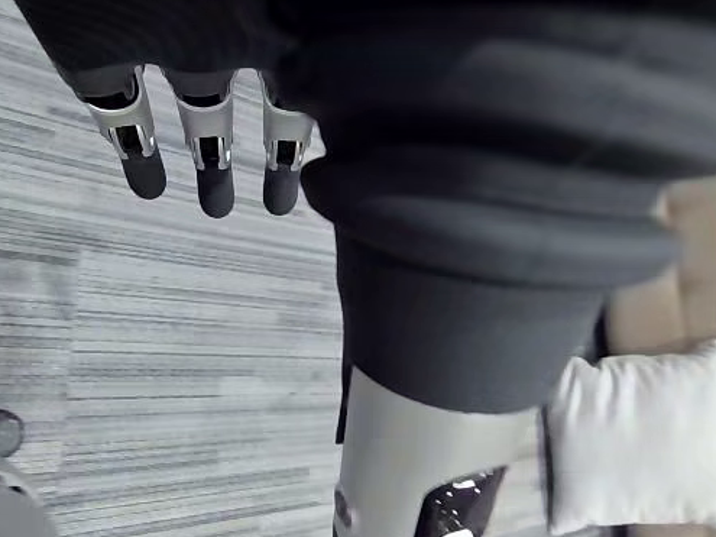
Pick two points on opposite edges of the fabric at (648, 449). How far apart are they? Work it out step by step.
Real span ≈ 36.5 cm
Endpoints: (647, 356), (650, 523)
Span in pixels = √((650 − 647)² + (523 − 356)²) = 167 px
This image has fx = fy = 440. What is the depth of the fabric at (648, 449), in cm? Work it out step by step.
Distance = focal length × real span / span in pixels = 440 × 36.5 / 167 = 96.2 cm
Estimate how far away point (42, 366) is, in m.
0.534
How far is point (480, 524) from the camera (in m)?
0.080
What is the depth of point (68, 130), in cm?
58.4
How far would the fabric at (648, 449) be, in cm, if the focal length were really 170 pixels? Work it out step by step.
Distance = focal length × real span / span in pixels = 170 × 36.5 / 167 = 37.2 cm
